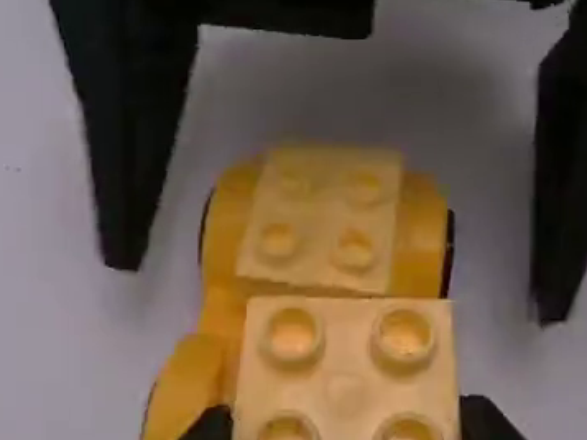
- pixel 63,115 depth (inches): 8
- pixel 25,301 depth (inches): 7
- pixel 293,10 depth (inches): 7
